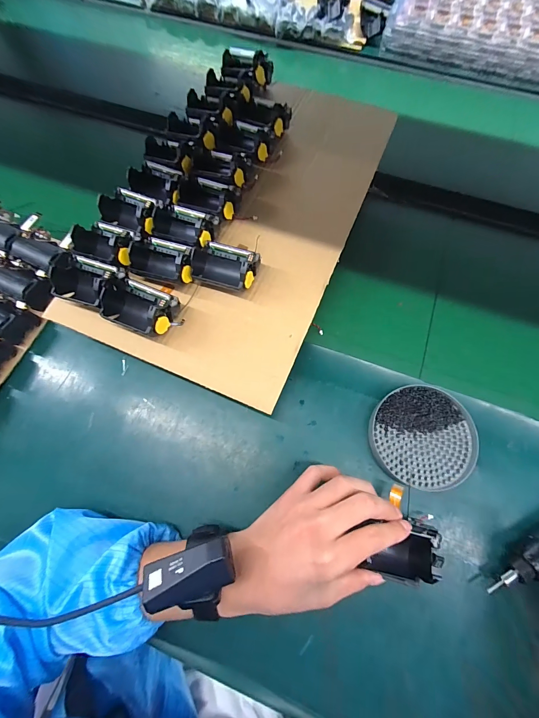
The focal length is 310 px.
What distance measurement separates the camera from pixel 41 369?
40.6 cm

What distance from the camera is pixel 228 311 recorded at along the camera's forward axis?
37.4 cm

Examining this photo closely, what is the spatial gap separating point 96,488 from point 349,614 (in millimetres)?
303

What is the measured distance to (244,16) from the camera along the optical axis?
2.090 ft

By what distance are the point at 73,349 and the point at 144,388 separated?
0.114m

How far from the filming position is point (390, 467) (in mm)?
349

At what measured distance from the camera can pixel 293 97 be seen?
0.507m

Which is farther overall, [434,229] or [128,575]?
[434,229]

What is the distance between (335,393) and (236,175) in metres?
0.309

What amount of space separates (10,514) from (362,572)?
0.384m

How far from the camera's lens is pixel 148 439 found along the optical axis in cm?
37.7

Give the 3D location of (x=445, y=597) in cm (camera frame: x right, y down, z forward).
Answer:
(17.8, 24.3, 31.7)

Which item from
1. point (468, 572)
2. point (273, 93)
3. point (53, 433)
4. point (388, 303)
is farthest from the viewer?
point (273, 93)

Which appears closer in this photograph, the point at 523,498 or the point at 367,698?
the point at 367,698

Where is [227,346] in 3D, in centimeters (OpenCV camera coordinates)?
(-4.8, -1.4, 35.8)

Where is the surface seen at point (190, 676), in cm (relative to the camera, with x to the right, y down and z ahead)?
(-9.5, 38.2, 37.7)

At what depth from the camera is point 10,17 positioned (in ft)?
2.264

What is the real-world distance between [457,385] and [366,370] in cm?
12.5

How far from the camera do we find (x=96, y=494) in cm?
35.9

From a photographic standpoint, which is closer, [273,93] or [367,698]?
[367,698]

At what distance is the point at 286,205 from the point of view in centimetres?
42.9

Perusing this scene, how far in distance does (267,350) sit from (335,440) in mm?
134

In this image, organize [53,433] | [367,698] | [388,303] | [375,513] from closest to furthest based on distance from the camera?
[375,513]
[367,698]
[53,433]
[388,303]
